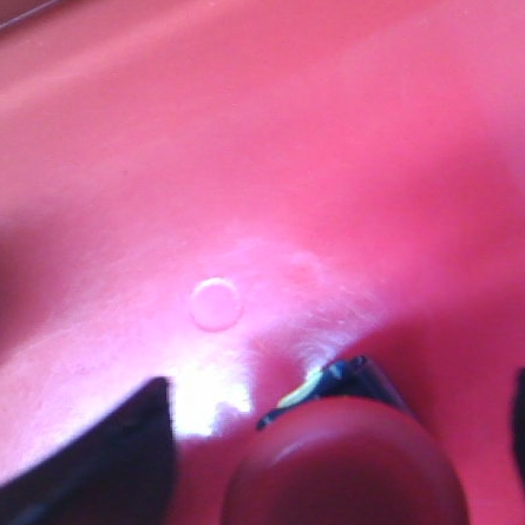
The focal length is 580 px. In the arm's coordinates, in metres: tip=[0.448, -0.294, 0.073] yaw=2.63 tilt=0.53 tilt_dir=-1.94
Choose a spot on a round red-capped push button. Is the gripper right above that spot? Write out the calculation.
Round red-capped push button: at (343, 478)
Going straight down, the gripper lands at: (356, 418)
Gap right in the image ≈ 0.001 m
Gap up in the image ≈ -0.005 m
Image right, in the arm's axes = (cos(yaw), sin(yaw)) = (cos(2.63), sin(2.63)) = (-0.872, 0.490)
Image up, in the arm's axes = (-sin(yaw), cos(yaw)) = (-0.490, -0.872)
Move = gap right × image right + gap up × image up = 0.001 × (-0.872, 0.490) + (-0.005) × (-0.490, -0.872) = (0.002, 0.005) m
New position = tip + move = (0.448, -0.294) + (0.002, 0.005) = (0.450, -0.289) m
Length of the move = √(0.002² + 0.005²) = 0.005 m
Lined up (within 0.02 m)? 0.005 < 0.02, so yes
